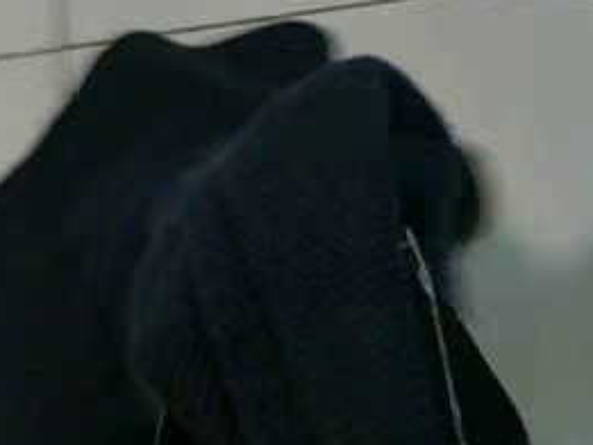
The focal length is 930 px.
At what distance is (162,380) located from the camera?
0.074 m

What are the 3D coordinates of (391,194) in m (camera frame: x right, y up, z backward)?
(0.008, 0.003, -0.082)

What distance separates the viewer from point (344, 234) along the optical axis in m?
0.078

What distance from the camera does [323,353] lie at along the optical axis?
7.4 centimetres

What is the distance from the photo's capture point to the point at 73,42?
87.4 cm

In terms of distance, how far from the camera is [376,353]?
7.4 cm

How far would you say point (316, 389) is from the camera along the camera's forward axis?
2.85 inches

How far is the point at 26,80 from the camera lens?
878 mm

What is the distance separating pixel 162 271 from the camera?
0.253ft

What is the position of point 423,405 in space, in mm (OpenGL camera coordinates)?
(10, -14, -73)

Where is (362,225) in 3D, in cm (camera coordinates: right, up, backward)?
(0.5, 0.0, -7.9)

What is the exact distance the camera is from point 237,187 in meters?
0.078
